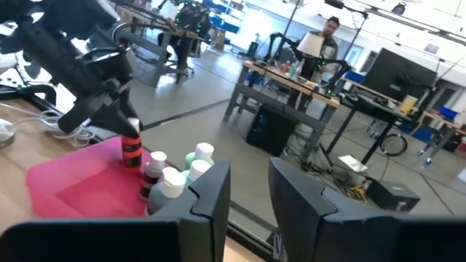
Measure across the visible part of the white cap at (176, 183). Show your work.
Real span ≈ 2.6 cm
Edge pixels: (163, 182), (184, 184)
Span in the image = √((184 - 163)² + (184 - 182)²) = 21 px
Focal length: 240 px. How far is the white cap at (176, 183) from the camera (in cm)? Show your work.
Distance = focal length · real span / span in the image = 240 · 2.6 / 21 = 29.7 cm
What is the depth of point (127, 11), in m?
3.26
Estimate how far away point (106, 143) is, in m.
0.47
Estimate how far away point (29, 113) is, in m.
0.55
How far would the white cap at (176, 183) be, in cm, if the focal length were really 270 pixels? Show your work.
Distance = focal length · real span / span in the image = 270 · 2.6 / 21 = 33.4 cm
